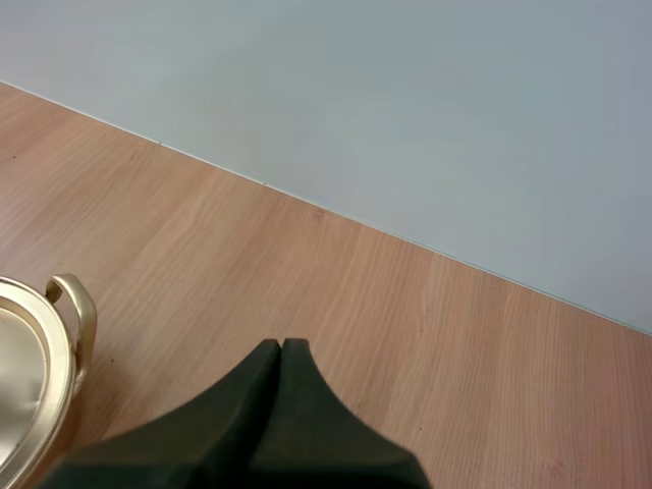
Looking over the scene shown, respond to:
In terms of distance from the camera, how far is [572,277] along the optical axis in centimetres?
38.2

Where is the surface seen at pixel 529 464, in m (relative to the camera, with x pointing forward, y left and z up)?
(0.313, -0.161, -0.173)

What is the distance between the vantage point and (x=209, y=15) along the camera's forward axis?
1.033 feet

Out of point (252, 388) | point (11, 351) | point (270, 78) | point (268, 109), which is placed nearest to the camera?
point (252, 388)

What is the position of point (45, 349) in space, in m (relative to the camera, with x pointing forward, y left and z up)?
(0.248, 0.180, -0.064)

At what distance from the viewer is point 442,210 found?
1.244 ft

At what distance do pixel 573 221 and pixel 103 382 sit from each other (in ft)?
1.34

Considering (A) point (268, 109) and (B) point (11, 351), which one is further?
(A) point (268, 109)

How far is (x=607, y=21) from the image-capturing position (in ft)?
0.74

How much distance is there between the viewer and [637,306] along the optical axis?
38.0 cm

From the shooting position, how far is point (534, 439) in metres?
0.32

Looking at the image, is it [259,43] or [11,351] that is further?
[259,43]

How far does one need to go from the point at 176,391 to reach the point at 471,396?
24.5 centimetres

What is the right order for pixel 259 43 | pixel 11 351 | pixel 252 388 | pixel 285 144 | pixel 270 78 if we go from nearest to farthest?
1. pixel 252 388
2. pixel 11 351
3. pixel 259 43
4. pixel 270 78
5. pixel 285 144

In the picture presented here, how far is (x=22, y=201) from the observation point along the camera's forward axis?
0.40 m

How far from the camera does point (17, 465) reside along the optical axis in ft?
0.70

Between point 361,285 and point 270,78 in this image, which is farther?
point 361,285

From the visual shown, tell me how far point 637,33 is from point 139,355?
16.01 inches

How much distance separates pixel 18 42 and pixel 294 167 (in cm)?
33.0

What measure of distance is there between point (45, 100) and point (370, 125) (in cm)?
41.9

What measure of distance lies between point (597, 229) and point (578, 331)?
117 mm

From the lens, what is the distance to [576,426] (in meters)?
0.34

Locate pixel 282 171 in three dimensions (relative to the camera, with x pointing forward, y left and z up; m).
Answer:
(0.423, 0.049, 0.082)
